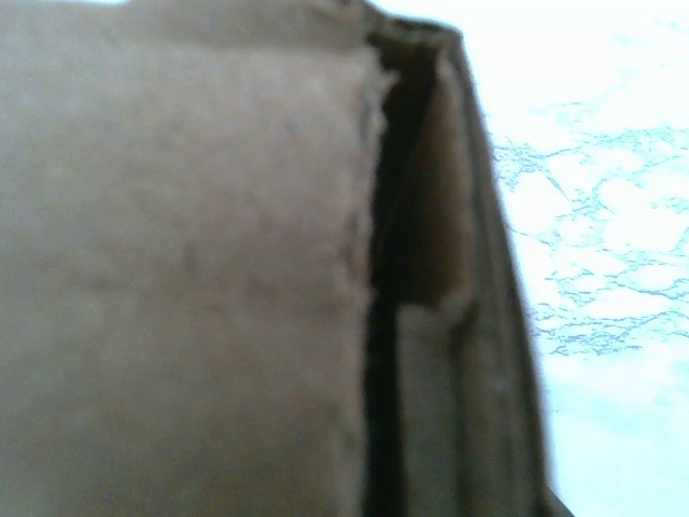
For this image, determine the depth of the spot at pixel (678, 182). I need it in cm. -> approx. 21.5 centimeters
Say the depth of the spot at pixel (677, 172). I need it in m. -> approx. 0.218 meters
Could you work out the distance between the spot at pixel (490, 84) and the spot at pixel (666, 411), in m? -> approx. 0.180 meters
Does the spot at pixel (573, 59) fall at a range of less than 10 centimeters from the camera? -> no
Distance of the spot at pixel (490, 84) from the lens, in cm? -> approx. 23.6 centimeters
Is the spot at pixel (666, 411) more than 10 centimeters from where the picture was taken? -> yes
